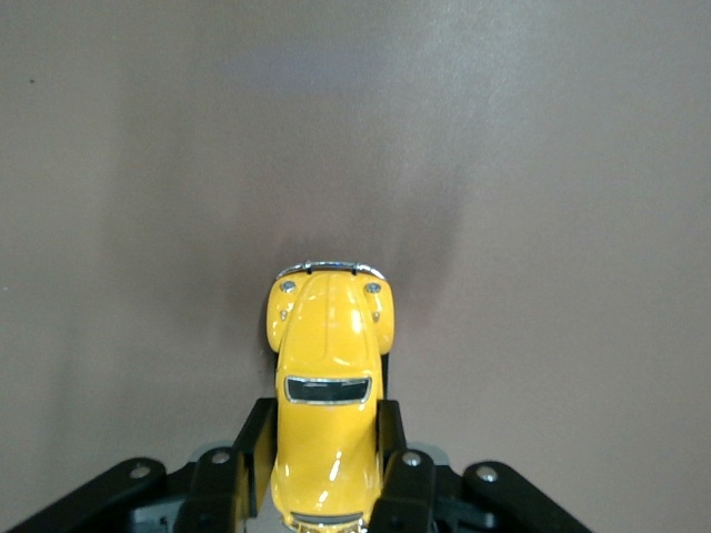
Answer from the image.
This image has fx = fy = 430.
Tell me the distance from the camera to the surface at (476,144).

About 6.7 inches

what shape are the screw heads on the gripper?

round

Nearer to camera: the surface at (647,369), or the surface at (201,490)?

The surface at (201,490)

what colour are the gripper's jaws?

black

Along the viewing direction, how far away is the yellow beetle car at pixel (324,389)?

About 5.6 inches

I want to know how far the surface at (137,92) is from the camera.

About 6.2 inches

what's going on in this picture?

a black gripper is holding a yellow toy beetle car above a plain grey surface.

